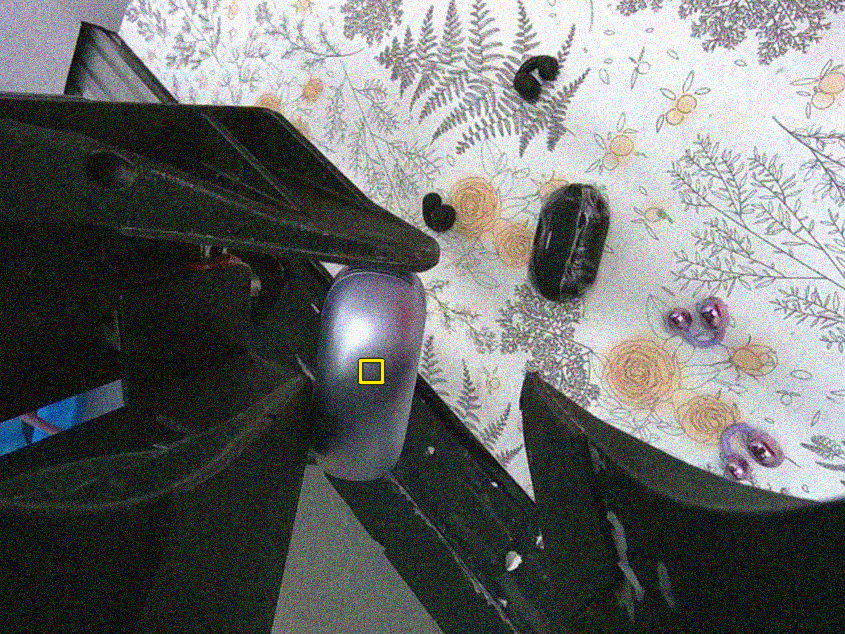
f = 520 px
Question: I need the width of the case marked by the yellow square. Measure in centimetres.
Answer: 2.6

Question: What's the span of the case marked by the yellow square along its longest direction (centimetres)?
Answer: 5.9

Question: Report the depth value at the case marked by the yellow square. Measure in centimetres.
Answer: 12.9

